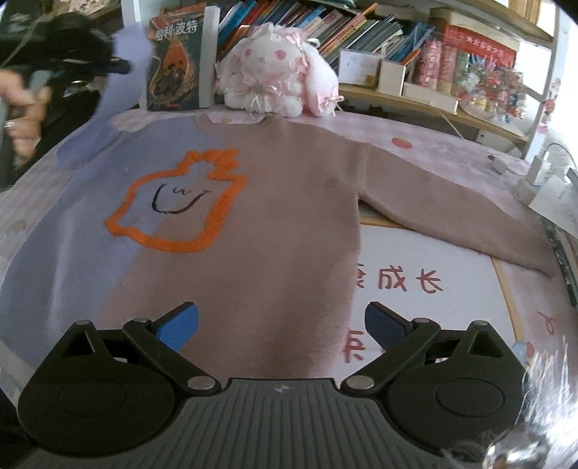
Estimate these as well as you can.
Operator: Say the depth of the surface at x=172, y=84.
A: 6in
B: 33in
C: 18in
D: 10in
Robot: C
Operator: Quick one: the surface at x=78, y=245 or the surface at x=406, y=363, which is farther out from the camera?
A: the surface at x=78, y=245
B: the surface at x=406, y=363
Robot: A
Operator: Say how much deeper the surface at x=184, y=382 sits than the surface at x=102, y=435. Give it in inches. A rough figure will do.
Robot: 1in
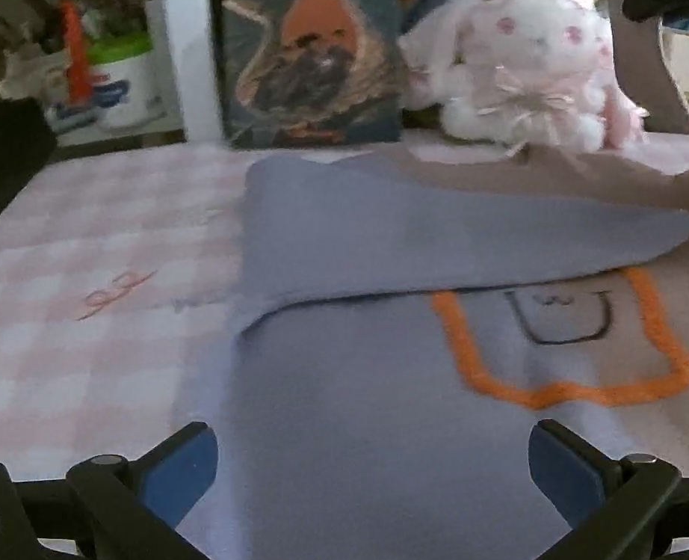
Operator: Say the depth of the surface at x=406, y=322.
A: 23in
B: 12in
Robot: B
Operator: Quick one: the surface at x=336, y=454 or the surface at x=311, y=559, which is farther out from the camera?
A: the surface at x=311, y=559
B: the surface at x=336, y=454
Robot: B
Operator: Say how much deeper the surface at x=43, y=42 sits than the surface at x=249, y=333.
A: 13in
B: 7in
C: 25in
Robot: A
